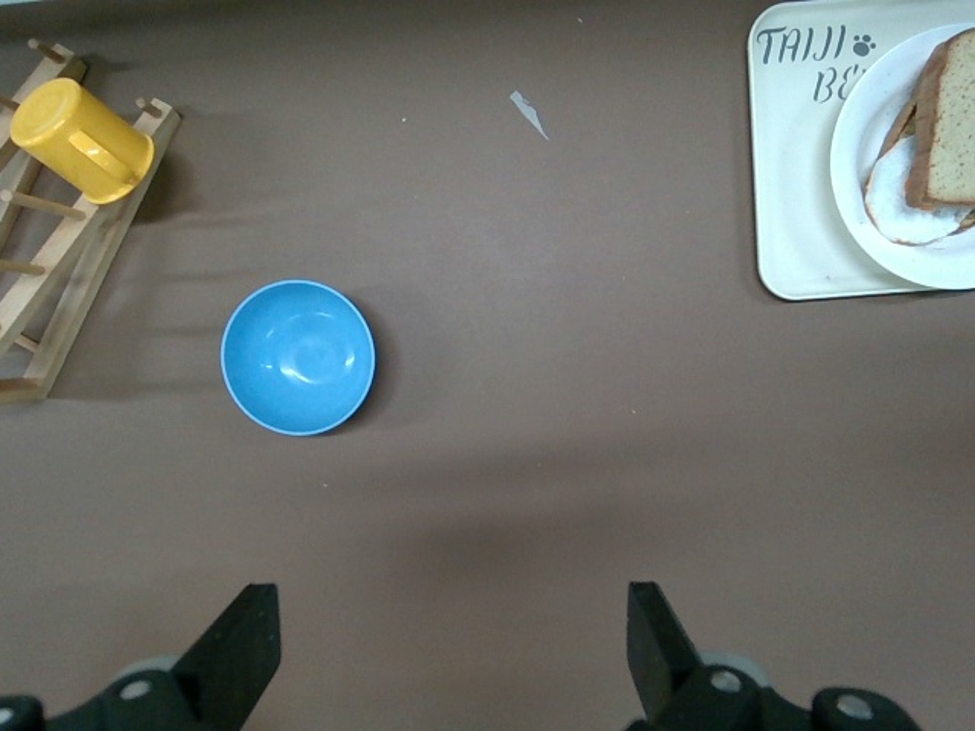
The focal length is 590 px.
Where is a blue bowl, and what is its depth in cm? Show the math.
Location: (296, 351)
Edges: (297, 280), (297, 434)
Apparent size = 434 - 280 = 154 px
Physical size: about 13.5 cm
Depth = focal length * physical size / apparent size = 590 * 13.5 / 154 = 51.7 cm
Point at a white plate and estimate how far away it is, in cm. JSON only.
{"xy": [942, 265], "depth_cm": 53.6}
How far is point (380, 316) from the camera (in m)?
0.555
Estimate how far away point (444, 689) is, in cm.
57.4
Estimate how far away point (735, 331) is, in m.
0.547
